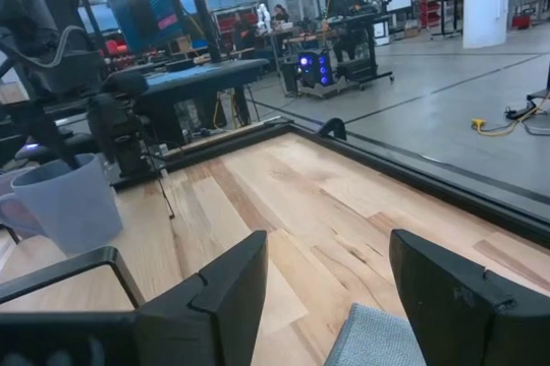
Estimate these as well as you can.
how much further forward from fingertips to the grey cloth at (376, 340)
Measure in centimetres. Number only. 9.5
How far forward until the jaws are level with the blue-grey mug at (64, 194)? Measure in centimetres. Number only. 23.4
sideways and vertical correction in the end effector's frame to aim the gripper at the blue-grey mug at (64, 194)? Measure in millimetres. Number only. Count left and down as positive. (264, 80)
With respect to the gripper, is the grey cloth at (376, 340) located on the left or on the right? right
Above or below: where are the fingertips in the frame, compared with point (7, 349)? above
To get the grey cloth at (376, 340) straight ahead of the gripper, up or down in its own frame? down
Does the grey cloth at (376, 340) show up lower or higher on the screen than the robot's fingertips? lower
